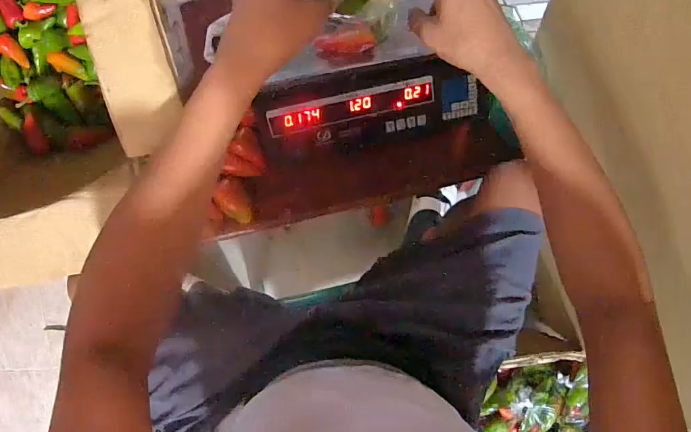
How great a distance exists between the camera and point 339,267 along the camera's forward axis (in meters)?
1.007

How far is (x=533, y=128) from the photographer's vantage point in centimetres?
30.3

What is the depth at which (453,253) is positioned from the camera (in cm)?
54.9

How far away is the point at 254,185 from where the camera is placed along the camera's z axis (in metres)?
0.614

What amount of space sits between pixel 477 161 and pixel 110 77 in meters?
0.551

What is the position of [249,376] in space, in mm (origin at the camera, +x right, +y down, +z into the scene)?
(-112, 200, 475)

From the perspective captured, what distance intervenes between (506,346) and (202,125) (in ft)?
1.478

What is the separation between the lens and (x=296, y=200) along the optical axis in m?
0.638

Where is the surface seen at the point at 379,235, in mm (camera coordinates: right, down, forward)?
(84, 48, 1012)

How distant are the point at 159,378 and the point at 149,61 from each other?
0.393 meters

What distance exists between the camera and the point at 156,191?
0.855 ft

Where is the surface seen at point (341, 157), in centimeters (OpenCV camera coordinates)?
(-0.5, -8.5, 61.1)

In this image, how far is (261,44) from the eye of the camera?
27.6 cm

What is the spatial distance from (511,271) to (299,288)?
0.606 metres

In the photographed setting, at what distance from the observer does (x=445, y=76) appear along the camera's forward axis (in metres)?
0.563

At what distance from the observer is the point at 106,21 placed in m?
0.292
